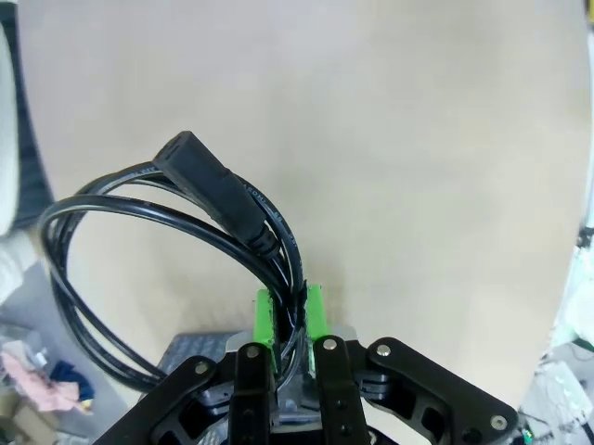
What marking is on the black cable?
Small, pale printed text

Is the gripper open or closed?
Mostly closed, gripping a cable

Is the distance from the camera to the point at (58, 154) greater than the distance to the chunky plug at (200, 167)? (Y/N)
Y

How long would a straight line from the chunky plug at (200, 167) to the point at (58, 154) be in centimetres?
29.6 cm

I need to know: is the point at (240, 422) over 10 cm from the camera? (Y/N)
N

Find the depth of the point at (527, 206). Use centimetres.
29.6 cm

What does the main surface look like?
Plain, light beige tabletop

